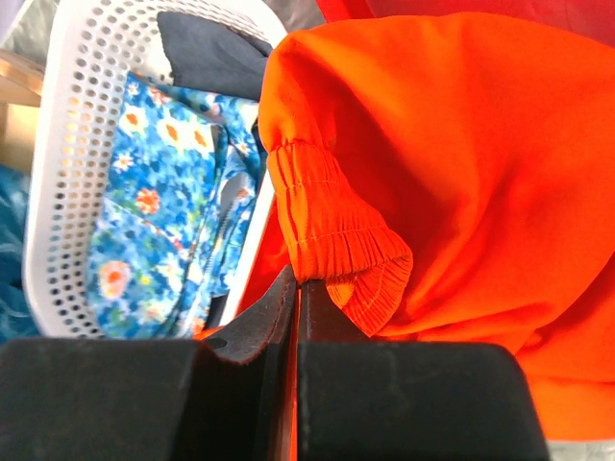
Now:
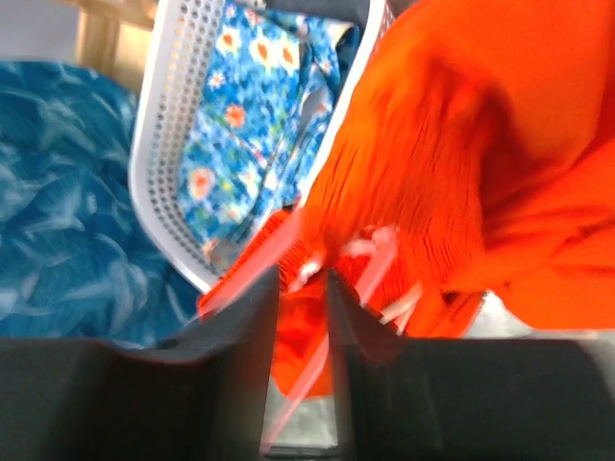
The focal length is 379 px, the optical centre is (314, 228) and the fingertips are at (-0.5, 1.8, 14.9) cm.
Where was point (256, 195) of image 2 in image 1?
[179, 288]
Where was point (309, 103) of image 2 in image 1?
[229, 189]
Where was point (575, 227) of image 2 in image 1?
[526, 329]
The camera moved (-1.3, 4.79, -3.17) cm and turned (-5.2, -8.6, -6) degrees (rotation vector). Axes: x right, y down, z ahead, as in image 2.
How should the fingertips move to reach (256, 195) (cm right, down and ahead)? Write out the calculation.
In image 1: (179, 288)
Lens distortion: small
Corrected for the turn = (179, 288) rotated by (5.2, 8.6, 6) degrees = (238, 241)
Shift in y = 241 - 195 = 46 px
Pixels from centre = 241 - 228 = 13 px
Depth = (focal length × move down - pixels from centre × move ahead) / shift = (379 × 4.79 - 13 × (-3.17)) / 46 = (1815.41 - (-41.21)) / 46 = 1856.62 / 46 = 40.4 cm
Right of the camera = (x - centre x) × depth / focal length = (256 - 314) × 40.4 / 379 = -6.2 cm
Down from the camera = (y - centre y) × depth / focal length = (195 - 228) × 40.4 / 379 = -3.5 cm
From the fingertips = (right, down, depth) - fingertips = (-6.2, -3.5, 40.4) - (-0.5, 1.8, 14.9) = (-5.7, -5.3, 25.5) cm
Would closing now pinch that exact spot? no
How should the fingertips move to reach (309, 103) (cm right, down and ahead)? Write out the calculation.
In image 1: (229, 189)
Lens distortion: small
Corrected for the turn = (229, 189) rotated by (5.2, 8.6, 6) degrees = (293, 149)
Shift in y = 149 - 103 = 46 px
Pixels from centre = 149 - 228 = -79 px
Depth = (focal length × move down - pixels from centre × move ahead) / shift = (379 × 4.79 - (-79) × (-3.17)) / 46 = (1815.41 - 250.43) / 46 = 1564.98 / 46 = 34.0 cm
Right of the camera = (x - centre x) × depth / focal length = (309 - 314) × 34.0 / 379 = -0.4 cm
Down from the camera = (y - centre y) × depth / focal length = (103 - 228) × 34.0 / 379 = -11.2 cm
From the fingertips = (right, down, depth) - fingertips = (-0.4, -11.2, 34.0) - (-0.5, 1.8, 14.9) = (0.1, -13.0, 19.1) cm
Would closing now pinch that exact spot? no
